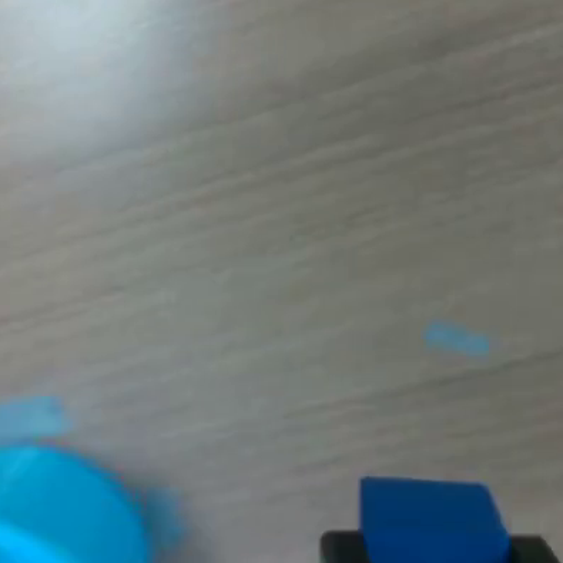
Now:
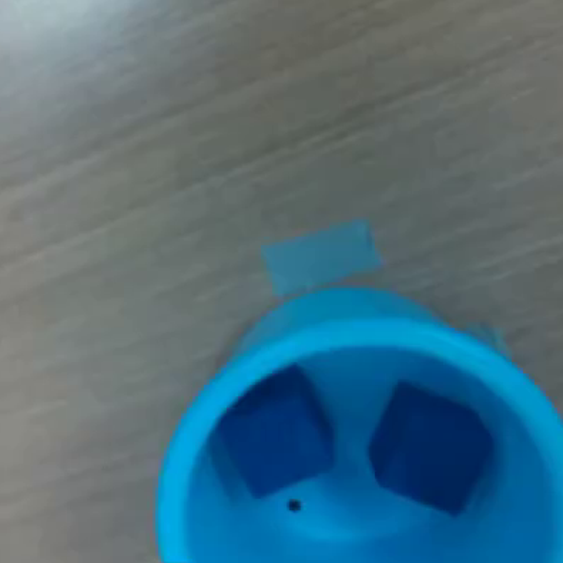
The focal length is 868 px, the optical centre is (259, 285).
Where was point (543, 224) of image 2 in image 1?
[196, 417]
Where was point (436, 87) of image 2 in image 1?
[106, 300]
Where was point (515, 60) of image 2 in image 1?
[169, 285]
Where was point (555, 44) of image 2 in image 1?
[201, 276]
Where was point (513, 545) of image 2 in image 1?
out of view
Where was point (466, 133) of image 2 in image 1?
[131, 338]
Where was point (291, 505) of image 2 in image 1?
out of view
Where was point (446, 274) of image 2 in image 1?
[117, 450]
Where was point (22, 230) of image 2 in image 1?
out of view
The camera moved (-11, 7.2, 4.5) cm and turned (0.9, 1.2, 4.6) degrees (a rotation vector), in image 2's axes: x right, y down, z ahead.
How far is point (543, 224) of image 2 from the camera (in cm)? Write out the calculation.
In image 1: (196, 417)
Lens distortion: small
Without the rotation = (196, 417) rotated by (-0.9, -1.2, -4.6) degrees = (189, 437)
Parallax in x = 189 - 543 = -354 px
Pixels from centre = 189 - 259 = -70 px
Depth = (focal length * move right - pixels from centre * move ahead) / parallax = (868 * (-11) - (-70) * 4.5) / (-354) = (-9548 - (-315)) / (-354) = -9233 / (-354) = 26.1 cm
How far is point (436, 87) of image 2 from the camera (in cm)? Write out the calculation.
In image 1: (106, 300)
Lens distortion: small
Without the rotation = (106, 300) rotated by (-0.9, -1.2, -4.6) degrees = (89, 327)
Parallax in x = 89 - 436 = -347 px
Pixels from centre = 89 - 259 = -170 px
Depth = (focal length * move right - pixels from centre * move ahead) / parallax = (868 * (-11) - (-170) * 4.5) / (-347) = (-9548 - (-765)) / (-347) = -8783 / (-347) = 25.3 cm
